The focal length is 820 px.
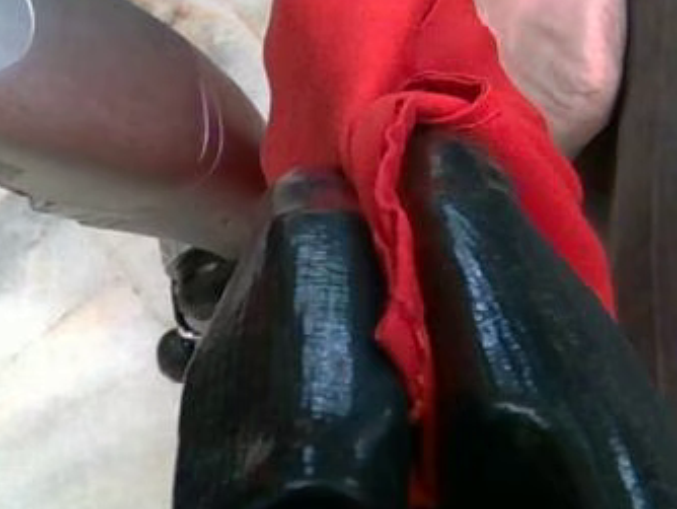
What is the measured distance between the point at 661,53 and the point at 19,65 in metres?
0.37

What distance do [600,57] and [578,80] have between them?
0.061 ft

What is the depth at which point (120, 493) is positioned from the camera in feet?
2.91

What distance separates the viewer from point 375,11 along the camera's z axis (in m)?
0.11

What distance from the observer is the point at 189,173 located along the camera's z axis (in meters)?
0.37

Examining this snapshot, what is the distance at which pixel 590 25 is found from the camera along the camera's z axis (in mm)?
526

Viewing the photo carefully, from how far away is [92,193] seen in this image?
339 mm

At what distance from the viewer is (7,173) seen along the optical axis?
303 mm

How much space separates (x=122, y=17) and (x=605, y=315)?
0.977 ft

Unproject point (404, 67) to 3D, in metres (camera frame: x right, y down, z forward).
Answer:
(0.008, -0.022, 0.096)

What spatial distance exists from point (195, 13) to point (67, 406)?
1.853 feet

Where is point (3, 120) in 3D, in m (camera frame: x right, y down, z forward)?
(-0.115, -0.046, 0.278)

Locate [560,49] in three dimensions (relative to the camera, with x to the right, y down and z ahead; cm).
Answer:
(14.1, -13.1, 53.2)

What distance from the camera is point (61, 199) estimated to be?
33.4 centimetres

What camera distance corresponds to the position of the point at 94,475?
90.0cm

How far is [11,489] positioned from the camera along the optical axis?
906mm
